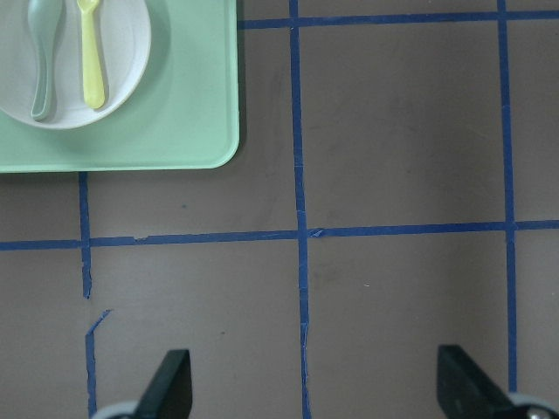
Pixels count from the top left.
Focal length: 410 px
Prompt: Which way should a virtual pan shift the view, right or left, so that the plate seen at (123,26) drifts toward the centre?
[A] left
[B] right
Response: [A]

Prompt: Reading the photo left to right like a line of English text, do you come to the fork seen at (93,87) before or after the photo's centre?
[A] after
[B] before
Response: [B]

